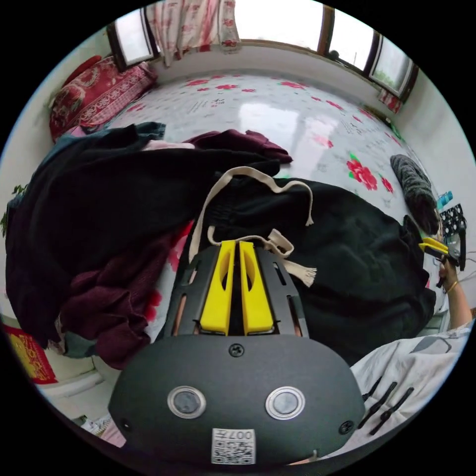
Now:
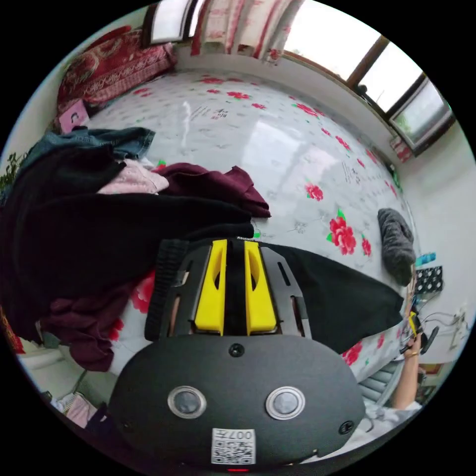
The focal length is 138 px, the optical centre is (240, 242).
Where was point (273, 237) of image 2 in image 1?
[301, 178]
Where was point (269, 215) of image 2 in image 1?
[291, 160]
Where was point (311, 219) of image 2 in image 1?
[329, 161]
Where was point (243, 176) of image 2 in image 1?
[257, 135]
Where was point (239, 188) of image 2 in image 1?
[258, 140]
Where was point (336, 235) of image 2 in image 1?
[357, 174]
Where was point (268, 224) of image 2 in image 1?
[292, 168]
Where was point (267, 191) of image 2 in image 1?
[282, 144]
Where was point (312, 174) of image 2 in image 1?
[317, 129]
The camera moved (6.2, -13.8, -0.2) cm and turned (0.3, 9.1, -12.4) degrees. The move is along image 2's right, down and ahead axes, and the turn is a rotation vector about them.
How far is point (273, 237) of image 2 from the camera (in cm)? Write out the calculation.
Same point in image 1: (301, 178)
Lens distortion: too large to triangulate
Depth by eye ~ 39.3 cm
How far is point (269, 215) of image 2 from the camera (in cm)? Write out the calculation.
Same point in image 1: (291, 160)
Lens distortion: too large to triangulate
Depth by eye ~ 38.8 cm
